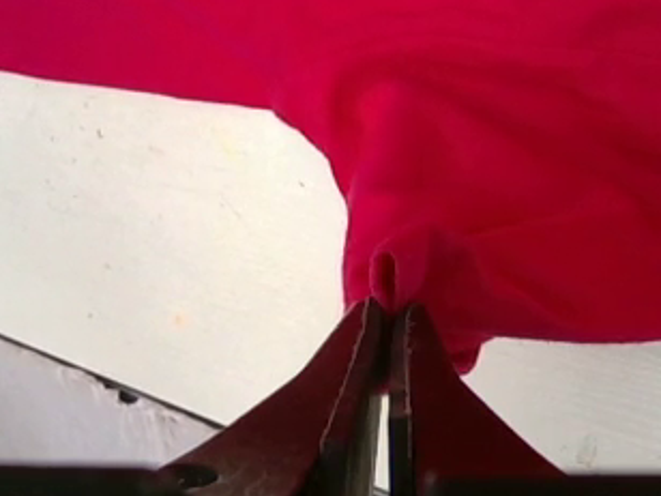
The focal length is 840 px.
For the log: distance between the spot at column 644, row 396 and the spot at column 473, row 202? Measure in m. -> Roughly 0.085 m
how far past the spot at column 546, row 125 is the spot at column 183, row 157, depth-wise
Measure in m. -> Roughly 0.096 m
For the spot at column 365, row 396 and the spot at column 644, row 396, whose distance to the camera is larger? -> The spot at column 644, row 396
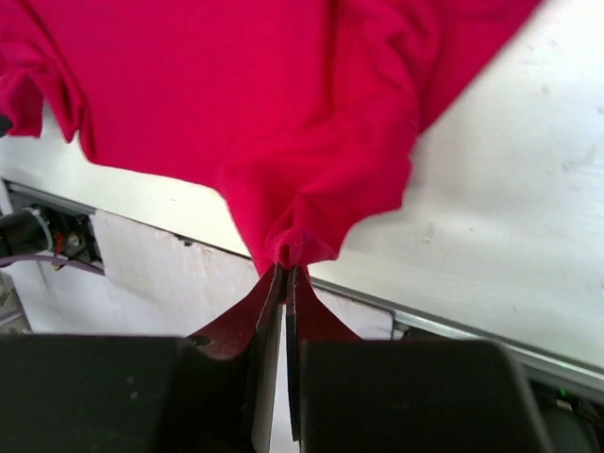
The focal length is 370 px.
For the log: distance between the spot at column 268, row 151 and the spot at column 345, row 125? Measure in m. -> Roughly 0.061 m
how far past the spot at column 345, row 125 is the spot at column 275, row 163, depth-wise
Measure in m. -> Roughly 0.035 m
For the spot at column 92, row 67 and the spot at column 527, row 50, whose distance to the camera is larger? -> The spot at column 92, row 67
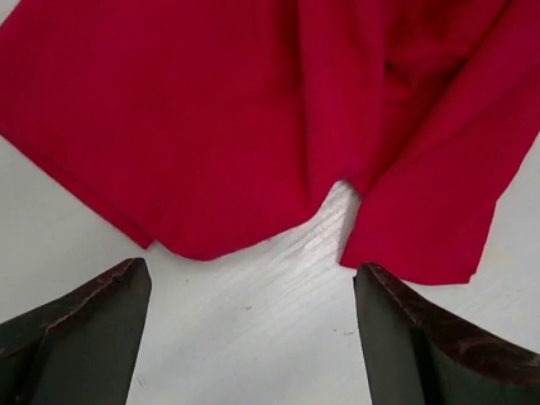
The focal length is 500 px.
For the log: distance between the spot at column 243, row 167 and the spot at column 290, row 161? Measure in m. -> Roughly 0.021 m
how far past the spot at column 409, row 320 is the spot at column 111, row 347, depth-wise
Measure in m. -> Roughly 0.022 m
